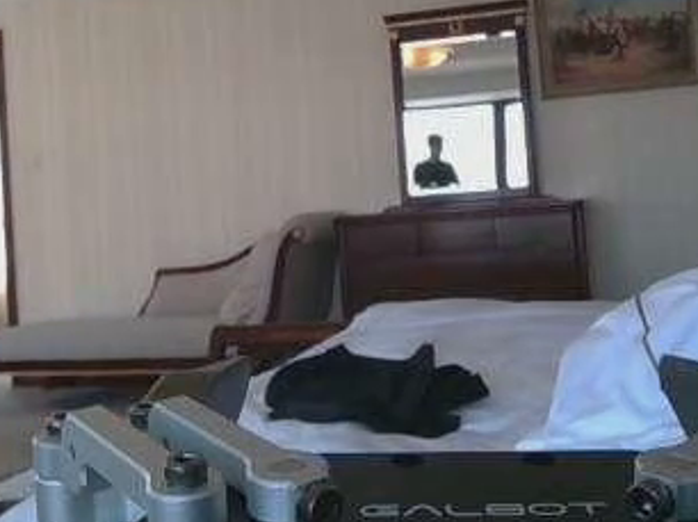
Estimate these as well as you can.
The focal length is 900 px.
**Please tell me the depth of the shirt at pixel column 375, row 388 as seen from the camera. (Unit: m) Digits only.**
1.37

**What's the depth of the surface at column 288, row 3 in this frame? (Unit: m) Digits only.**
4.69

**Guess how far the surface at column 5, row 370 is from the lens. (Unit: m) Digits only.**
4.52

**Depth-wise, the surface at column 516, row 425 or the surface at column 140, row 140: which comes first?**
surface at column 516, row 425

**What depth does the camera see the surface at column 359, row 386 at? (Unit: m) Digits only.**
1.39

**I'd like the distance from the camera to the surface at column 304, row 35. (Unit: m) Digits only.**
4.68

**How far do you reckon the shirt at pixel column 375, row 388 is from the surface at column 288, row 3? (Unit: m) Digits only.**
3.68

**How long would a straight line from the surface at column 140, row 140 to the surface at column 359, row 386 be? (Unit: m) Digits only.**
3.88

